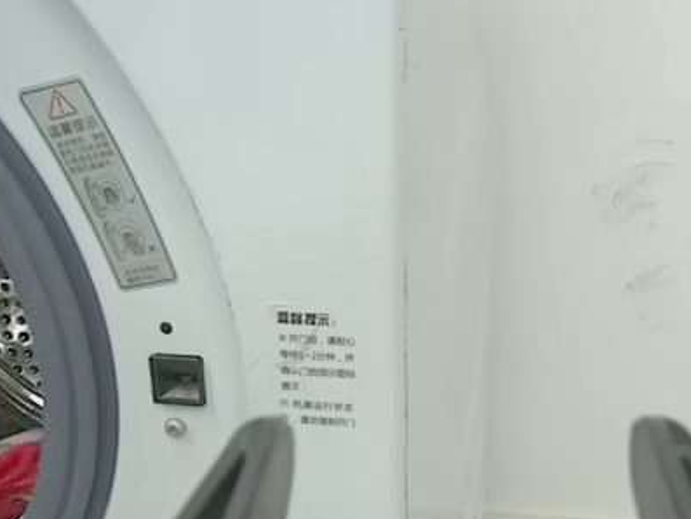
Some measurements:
### Taking the surface at (204, 185) as the reference, how far behind it is the surface at (610, 244) in depth? Use a full sentence.
The front-to-back separation from the surface at (204, 185) back to the surface at (610, 244) is 56.5 cm.

### Farther one, the surface at (453, 51) or the surface at (220, 155)? Use a full sentence.
Between the surface at (220, 155) and the surface at (453, 51), the one that lies farther from the camera is the surface at (453, 51).

### From the camera, how far is the surface at (126, 138)? Use a full sentence.
From the viewpoint of this photo, the surface at (126, 138) is 33.9 cm away.

